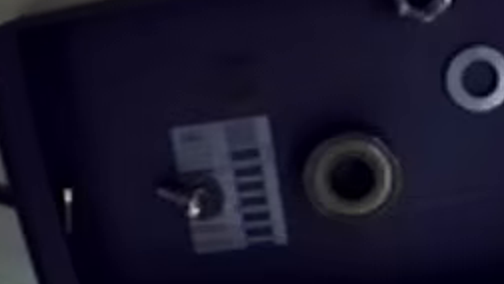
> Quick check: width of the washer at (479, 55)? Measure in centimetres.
2
